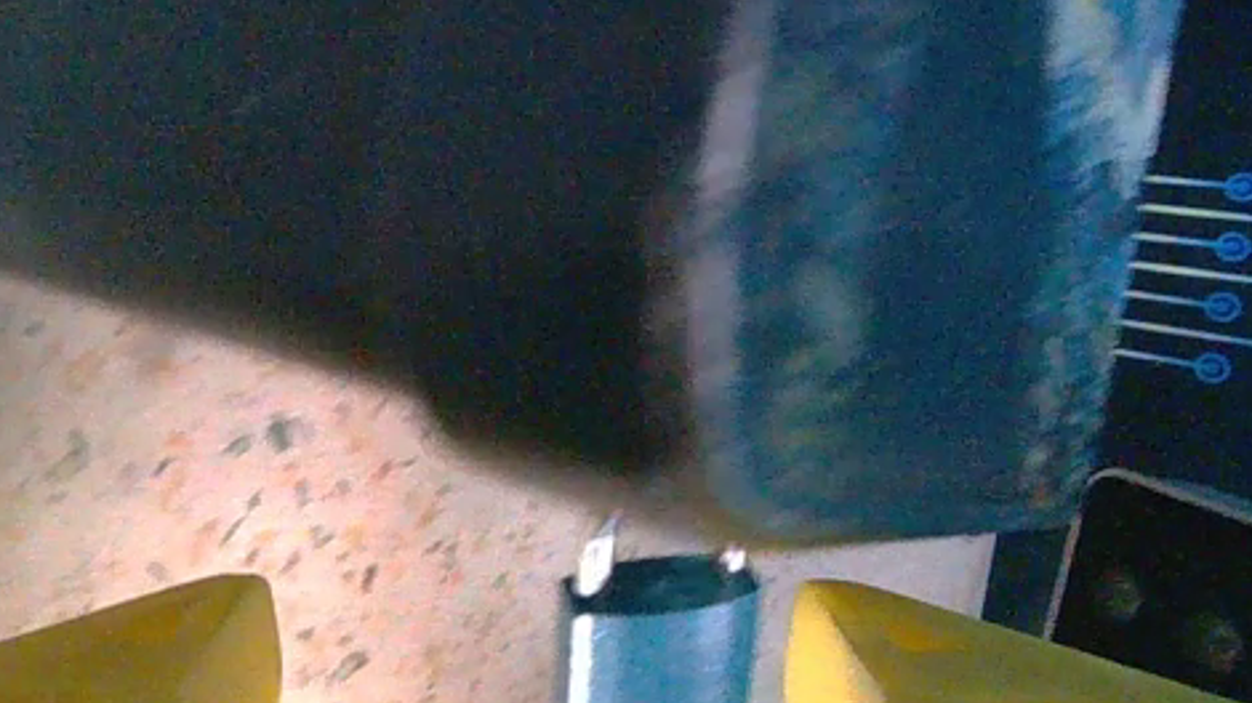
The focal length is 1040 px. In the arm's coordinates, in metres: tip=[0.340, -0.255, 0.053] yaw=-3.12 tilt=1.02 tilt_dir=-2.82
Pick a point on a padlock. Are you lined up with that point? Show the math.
Padlock: at (661, 667)
Where the gripper would land if lowered vertically: (215, 511)
Error right in the image ≈ 0.031 m
Error up in the image ≈ -0.022 m
Image right, in the arm's axes = (cos(yaw), sin(yaw)) = (cos(-3.12), sin(-3.12)) = (-1.000, -0.022)
Image up, in the arm's axes = (-sin(yaw), cos(yaw)) = (0.022, -1.000)
Move = error right · image right + error up · image up = 0.031 · (-1.000, -0.022) + (-0.022) · (0.022, -1.000) = (-0.031, 0.021) m
Goal = tip + move = (0.340, -0.255) + (-0.031, 0.021) = (0.309, -0.234) m
Length of the move = √((-0.031)² + 0.021²) = 0.037 m
Lined up (within 0.02 m)? 0.037 ≥ 0.02, so no
